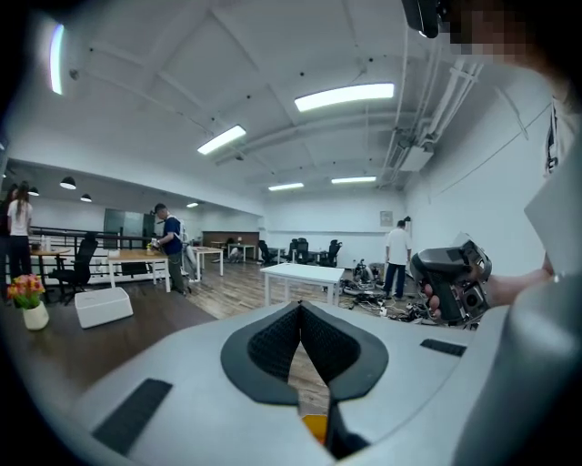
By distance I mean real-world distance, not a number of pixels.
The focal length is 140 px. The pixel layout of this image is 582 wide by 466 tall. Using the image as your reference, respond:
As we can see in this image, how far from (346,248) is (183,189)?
5683 millimetres

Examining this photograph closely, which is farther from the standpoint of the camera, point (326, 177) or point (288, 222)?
point (288, 222)

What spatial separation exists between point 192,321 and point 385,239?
5.535 m

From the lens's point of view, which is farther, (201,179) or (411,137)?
(201,179)

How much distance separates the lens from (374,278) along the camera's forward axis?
360.0cm

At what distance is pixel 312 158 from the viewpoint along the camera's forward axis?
375.7cm

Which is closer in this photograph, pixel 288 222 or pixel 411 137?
pixel 411 137

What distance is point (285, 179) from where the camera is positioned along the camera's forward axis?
4.983 metres

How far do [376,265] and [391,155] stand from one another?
3624mm

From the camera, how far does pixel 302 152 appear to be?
11.677ft

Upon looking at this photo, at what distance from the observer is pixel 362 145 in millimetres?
2950

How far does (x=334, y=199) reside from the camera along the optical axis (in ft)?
17.250

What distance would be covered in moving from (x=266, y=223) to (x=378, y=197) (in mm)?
4857

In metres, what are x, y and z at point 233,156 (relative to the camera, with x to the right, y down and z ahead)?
(-1.930, -2.326, 3.577)

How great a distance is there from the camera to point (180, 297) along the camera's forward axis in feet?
2.174

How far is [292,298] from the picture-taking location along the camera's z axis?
8.502 feet

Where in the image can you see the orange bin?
[314,426]

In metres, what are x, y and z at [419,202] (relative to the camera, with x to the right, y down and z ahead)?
(3.437, -0.891, 3.108)
